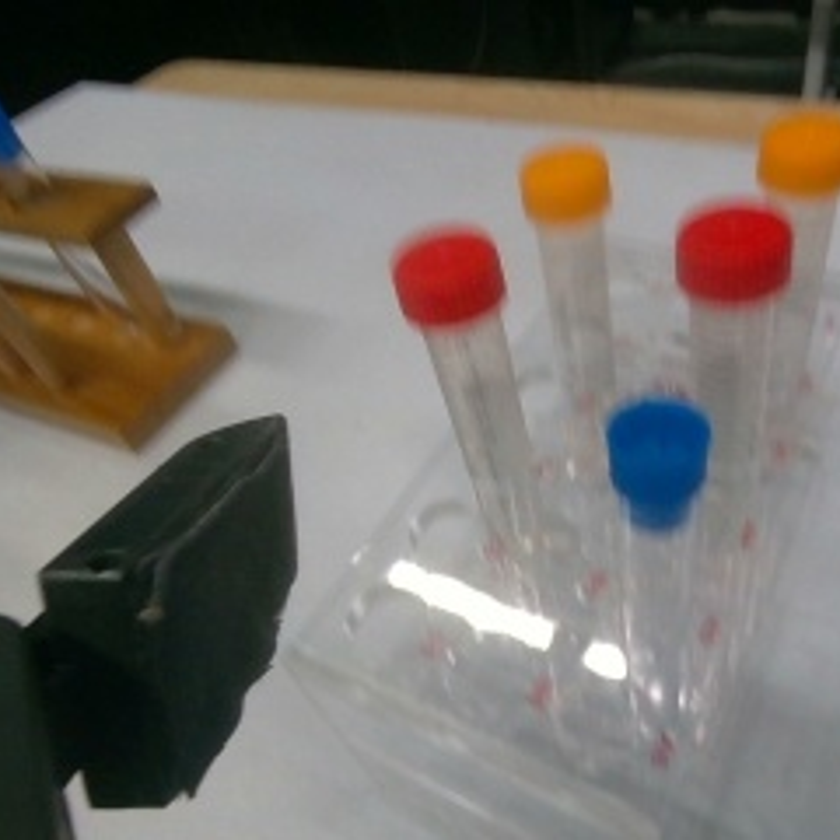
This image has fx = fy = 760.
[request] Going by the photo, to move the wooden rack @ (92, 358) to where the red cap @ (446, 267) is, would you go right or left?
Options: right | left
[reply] right
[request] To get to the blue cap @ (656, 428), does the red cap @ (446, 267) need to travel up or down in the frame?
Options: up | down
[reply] down
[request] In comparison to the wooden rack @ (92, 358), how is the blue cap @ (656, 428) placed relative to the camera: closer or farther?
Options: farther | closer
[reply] closer
